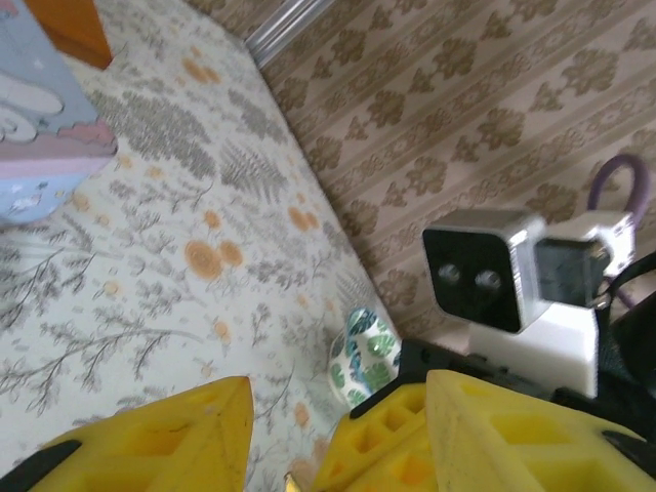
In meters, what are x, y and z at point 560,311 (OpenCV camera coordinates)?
(0.086, 0.024, 0.150)

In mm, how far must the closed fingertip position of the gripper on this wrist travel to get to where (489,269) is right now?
80

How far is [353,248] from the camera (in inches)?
26.38

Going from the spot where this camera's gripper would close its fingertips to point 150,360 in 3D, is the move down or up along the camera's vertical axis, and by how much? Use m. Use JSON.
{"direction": "down", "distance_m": 0.041}

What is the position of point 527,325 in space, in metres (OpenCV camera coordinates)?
(0.071, 0.029, 0.144)

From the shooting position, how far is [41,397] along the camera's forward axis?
20.1 cm

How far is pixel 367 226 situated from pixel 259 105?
275 millimetres

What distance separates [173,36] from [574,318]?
57.5 centimetres

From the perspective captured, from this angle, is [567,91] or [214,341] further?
[567,91]

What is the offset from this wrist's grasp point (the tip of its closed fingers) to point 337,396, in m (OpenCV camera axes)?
(0.004, 0.118, 0.312)

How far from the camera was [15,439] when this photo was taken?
0.607 feet

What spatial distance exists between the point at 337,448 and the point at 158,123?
0.377 m

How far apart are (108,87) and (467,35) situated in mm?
540

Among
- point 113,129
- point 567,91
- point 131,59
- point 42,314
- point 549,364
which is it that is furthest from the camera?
point 567,91

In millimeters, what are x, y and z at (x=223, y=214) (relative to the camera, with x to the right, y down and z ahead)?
(-112, -33, 414)

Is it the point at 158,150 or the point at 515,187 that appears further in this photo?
the point at 515,187

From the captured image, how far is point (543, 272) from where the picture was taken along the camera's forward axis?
0.137m

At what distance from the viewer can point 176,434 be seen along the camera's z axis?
73 millimetres

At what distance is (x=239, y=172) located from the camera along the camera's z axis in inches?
19.13

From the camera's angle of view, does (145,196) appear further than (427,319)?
No

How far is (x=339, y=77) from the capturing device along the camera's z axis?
0.734 metres

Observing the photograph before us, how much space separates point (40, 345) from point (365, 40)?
68.8cm

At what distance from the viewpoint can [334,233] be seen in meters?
0.639

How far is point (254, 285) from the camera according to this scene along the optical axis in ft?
1.300

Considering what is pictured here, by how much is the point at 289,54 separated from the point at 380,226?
38.6cm

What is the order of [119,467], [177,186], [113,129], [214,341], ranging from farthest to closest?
[177,186] → [113,129] → [214,341] → [119,467]

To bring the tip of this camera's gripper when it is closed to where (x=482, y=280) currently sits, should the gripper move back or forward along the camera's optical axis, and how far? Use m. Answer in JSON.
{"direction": "forward", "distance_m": 0.056}
